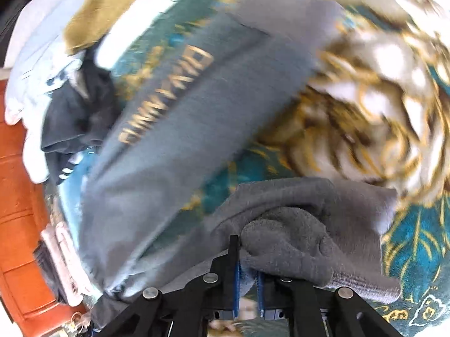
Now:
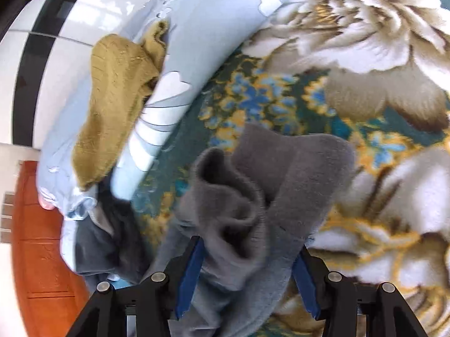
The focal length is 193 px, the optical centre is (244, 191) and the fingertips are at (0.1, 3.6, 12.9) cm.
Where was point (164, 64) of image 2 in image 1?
out of view
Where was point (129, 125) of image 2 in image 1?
out of view
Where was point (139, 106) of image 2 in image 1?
out of view
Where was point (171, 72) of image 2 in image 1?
out of view
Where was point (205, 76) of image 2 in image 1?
out of view
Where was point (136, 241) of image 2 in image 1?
[110, 103]
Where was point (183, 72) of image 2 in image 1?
out of view
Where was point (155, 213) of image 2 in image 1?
[139, 68]
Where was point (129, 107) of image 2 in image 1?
out of view
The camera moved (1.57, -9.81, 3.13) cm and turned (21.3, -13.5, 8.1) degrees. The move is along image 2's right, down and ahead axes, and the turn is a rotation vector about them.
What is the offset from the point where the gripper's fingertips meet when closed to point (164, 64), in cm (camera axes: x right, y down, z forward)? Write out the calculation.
In image 1: out of view, so can't triangulate
Estimated depth ≈ 19.7 cm
Right of the camera ≈ -10.6 cm
Down from the camera ≈ -16.6 cm
Offset = (right, down, depth) − fingertips = (-10.6, -16.6, 19.7) − (0.1, 3.6, 12.9) = (-10.7, -20.2, 6.8) cm
Between the fingers? no
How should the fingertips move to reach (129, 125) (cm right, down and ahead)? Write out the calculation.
In image 1: out of view, so can't triangulate
Estimated depth ≈ 22.5 cm
Right of the camera ≈ -16.2 cm
Down from the camera ≈ -9.3 cm
Offset = (right, down, depth) − fingertips = (-16.2, -9.3, 22.5) − (0.1, 3.6, 12.9) = (-16.3, -12.9, 9.6) cm
Between the fingers? no
